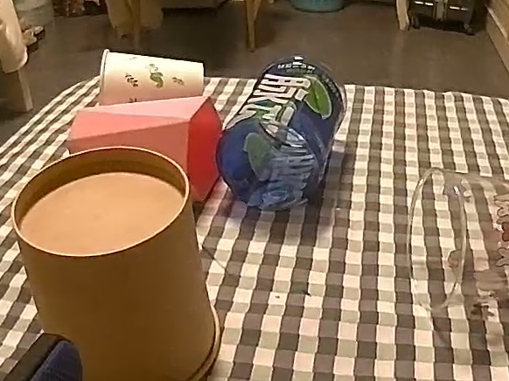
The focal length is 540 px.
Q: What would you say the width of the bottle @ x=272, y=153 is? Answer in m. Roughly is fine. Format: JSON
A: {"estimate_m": 0.06}
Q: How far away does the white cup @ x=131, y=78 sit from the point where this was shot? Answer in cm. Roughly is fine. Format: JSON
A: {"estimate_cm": 39}
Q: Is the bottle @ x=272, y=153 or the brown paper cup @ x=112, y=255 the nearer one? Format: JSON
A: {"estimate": "brown paper cup"}
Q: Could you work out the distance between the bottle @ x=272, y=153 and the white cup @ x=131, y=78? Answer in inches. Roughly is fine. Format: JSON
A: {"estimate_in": 6}
